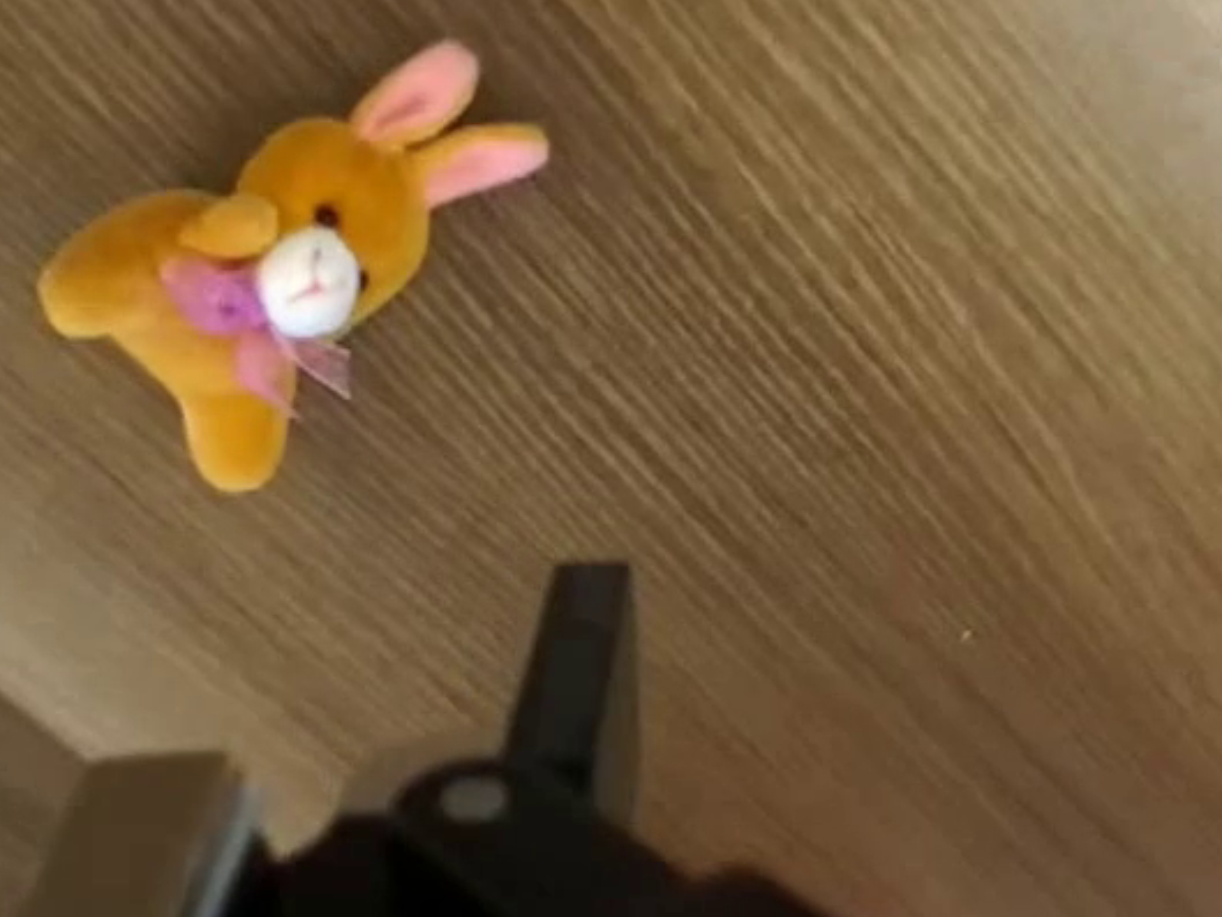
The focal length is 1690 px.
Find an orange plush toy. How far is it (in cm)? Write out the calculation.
Pixel: (222, 282)
Endpoints: (152, 376), (472, 56)
Size in the image = √((472 − 152)² + (376 − 56)²) = 453 px
True size ≈ 8.0 cm
Depth = focal length × true size ÷ size in the image = 1690 × 8.0 ÷ 453 = 29.8 cm
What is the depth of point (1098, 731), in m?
0.377
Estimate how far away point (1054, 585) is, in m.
0.363
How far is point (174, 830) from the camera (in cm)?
10.6
